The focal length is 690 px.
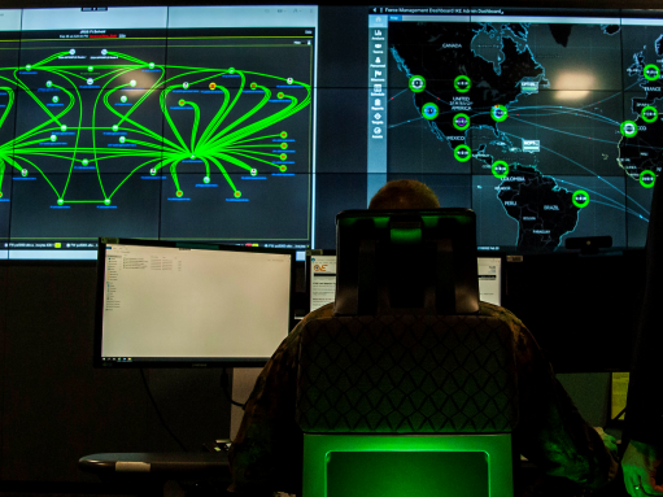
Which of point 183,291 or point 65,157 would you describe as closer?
point 183,291

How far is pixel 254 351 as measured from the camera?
2046 mm

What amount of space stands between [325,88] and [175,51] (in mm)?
852

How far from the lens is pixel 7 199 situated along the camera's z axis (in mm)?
4014

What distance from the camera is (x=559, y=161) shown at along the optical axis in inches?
144

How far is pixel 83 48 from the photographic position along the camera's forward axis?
405 cm

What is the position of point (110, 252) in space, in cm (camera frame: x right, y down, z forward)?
(-59, 1, 198)

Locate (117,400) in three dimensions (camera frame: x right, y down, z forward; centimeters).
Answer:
(-112, 81, 385)

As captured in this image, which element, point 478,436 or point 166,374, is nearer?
point 478,436

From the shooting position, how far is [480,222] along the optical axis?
366 cm

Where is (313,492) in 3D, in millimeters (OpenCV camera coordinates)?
(-24, 345, 981)

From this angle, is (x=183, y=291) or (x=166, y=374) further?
(x=166, y=374)

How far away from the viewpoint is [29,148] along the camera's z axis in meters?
4.02

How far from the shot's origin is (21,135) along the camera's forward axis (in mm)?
4041

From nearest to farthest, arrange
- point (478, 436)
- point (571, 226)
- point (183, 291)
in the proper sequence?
point (478, 436) < point (183, 291) < point (571, 226)

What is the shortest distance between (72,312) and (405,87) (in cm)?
217

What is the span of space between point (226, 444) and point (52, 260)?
103 inches

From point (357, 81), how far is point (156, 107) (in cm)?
110

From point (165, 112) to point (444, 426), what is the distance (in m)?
3.32

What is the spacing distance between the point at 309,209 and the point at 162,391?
50.3 inches

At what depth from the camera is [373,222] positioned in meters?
1.06

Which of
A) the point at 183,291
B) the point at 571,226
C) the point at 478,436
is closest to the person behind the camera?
the point at 478,436

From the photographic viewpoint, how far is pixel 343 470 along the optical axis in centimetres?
100
